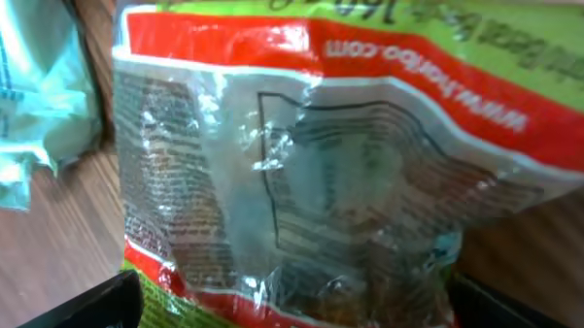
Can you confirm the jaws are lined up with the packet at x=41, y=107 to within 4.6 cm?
No.
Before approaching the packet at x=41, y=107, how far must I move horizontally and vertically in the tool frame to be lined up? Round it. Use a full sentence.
The alignment correction needed for the packet at x=41, y=107 in gripper coordinates is 0.10 m to the left and 0.04 m up.
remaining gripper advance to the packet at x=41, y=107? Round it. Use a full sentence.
Only counting the approach direction, the packet at x=41, y=107 is forward of the fingertip plane by 0.05 m.
